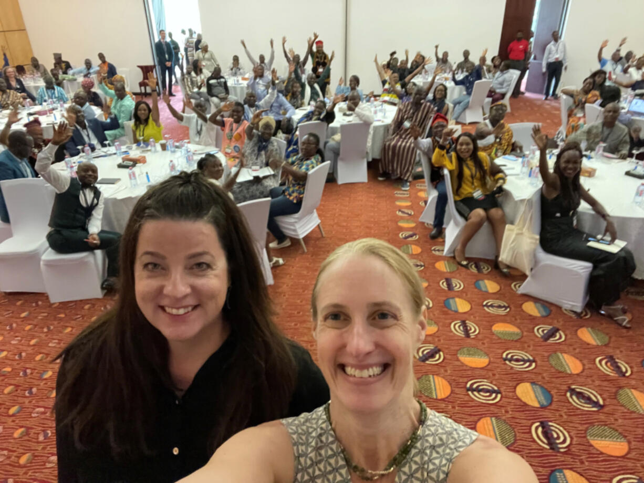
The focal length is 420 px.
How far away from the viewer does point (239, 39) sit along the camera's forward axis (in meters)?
12.0

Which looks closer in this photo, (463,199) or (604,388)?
(604,388)

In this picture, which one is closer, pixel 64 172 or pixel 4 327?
pixel 4 327

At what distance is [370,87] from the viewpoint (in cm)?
1209

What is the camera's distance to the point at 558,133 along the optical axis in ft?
18.5

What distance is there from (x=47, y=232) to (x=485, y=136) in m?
4.50

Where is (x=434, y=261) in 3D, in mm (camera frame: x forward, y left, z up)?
(4359, -1153, -208)

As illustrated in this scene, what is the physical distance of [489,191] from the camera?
13.5 feet

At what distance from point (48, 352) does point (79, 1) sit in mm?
12444

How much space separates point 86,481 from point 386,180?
230 inches

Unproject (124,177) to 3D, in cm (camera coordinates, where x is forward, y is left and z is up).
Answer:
(422, 197, 64)

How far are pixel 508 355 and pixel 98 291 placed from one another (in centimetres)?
346

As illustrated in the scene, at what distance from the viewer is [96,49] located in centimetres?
1232

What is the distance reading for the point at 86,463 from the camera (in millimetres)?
1207

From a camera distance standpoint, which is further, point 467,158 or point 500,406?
point 467,158

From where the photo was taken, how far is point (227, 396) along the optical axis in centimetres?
119

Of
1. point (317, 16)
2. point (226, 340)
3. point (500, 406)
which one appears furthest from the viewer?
point (317, 16)

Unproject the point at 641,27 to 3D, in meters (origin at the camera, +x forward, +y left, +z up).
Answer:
(10.07, -7.58, 5.09)

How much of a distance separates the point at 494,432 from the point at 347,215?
130 inches

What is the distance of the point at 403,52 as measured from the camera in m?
11.7

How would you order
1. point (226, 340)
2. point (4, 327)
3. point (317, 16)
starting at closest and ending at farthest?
point (226, 340)
point (4, 327)
point (317, 16)

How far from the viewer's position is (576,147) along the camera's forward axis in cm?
339

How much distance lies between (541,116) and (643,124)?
4.27m
